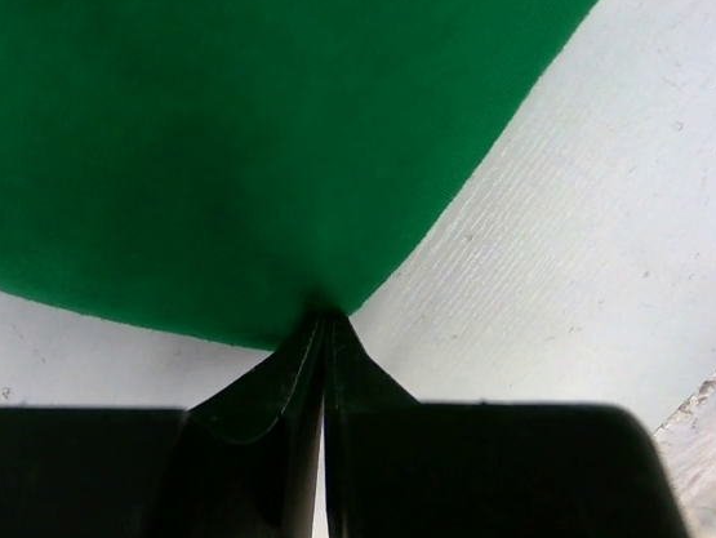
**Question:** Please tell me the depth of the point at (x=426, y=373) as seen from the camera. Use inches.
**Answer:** Approximately 7.1in

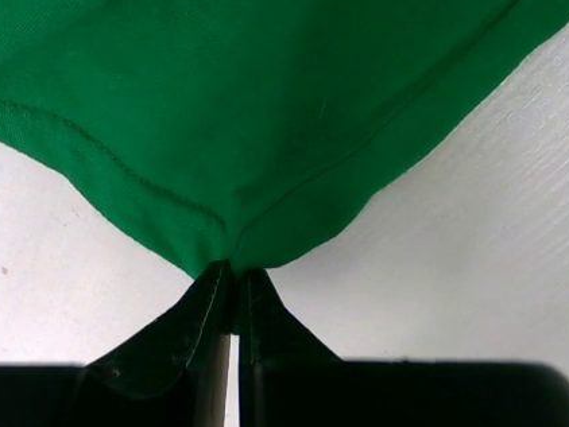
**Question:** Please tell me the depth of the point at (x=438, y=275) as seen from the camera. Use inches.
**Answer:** Approximately 6.4in

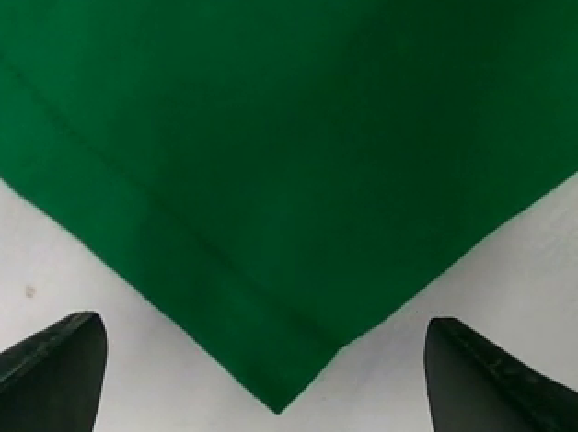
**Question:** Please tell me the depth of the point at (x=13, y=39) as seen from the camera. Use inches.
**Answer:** Approximately 5.9in

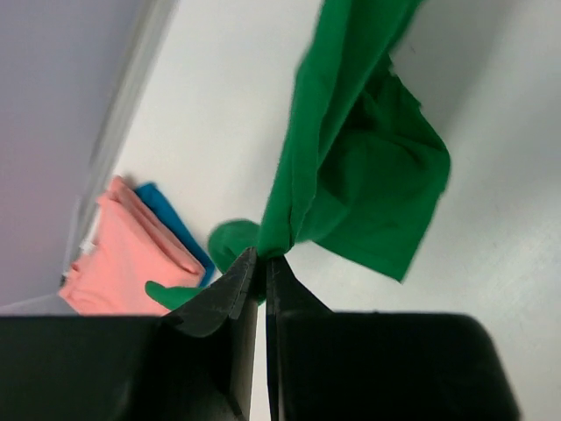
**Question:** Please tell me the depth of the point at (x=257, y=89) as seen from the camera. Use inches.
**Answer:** Approximately 18.0in

